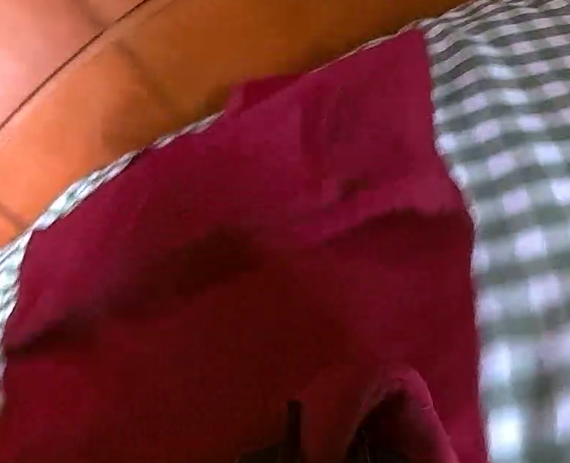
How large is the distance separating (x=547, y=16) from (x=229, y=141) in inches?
10.72

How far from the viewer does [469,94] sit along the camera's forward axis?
0.272 meters

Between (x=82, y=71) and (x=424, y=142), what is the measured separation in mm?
453

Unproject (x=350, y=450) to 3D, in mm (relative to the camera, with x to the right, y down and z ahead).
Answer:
(14, 48, 90)

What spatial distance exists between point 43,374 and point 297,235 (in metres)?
0.235

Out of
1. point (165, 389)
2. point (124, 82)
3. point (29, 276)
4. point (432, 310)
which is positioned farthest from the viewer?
point (124, 82)

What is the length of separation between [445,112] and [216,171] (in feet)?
0.510

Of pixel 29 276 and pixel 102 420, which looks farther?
pixel 29 276

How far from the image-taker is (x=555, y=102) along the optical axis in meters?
0.238

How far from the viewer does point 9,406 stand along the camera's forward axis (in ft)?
1.010

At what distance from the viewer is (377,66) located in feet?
0.935

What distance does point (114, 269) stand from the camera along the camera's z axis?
0.994 ft

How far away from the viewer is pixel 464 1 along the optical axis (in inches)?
16.32

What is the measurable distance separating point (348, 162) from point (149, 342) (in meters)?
0.155

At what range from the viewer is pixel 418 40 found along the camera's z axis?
288mm

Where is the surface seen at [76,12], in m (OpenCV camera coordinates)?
(-0.245, -0.265, 0.445)

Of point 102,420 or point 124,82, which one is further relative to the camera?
point 124,82

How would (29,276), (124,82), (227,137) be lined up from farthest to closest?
(124,82), (29,276), (227,137)

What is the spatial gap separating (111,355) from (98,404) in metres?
0.034

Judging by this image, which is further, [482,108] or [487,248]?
[482,108]

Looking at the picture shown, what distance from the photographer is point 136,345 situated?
25.8cm

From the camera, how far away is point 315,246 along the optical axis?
227 millimetres

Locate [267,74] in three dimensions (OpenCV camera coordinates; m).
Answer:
(-0.023, -0.184, 0.503)
